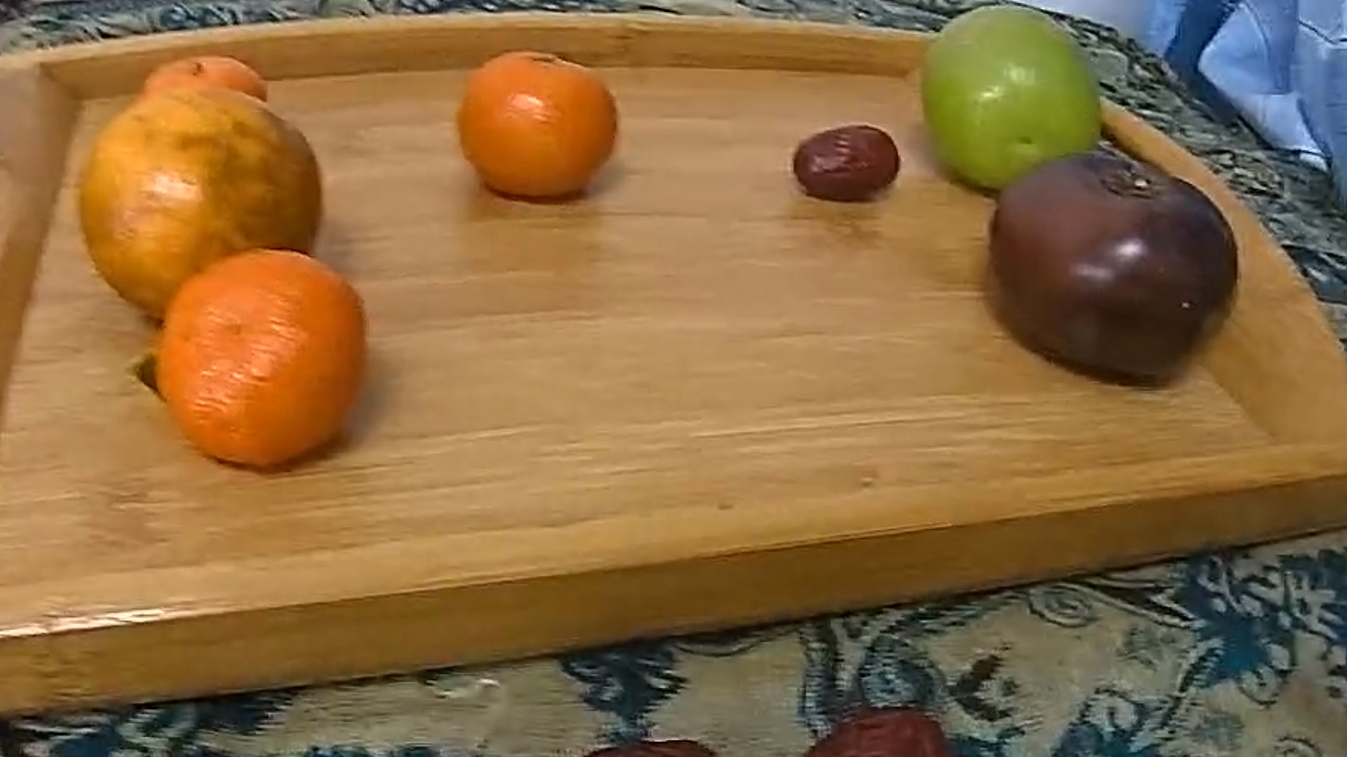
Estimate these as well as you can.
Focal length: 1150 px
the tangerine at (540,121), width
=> roughly 4.1 centimeters
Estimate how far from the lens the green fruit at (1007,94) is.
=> roughly 29.8 centimeters
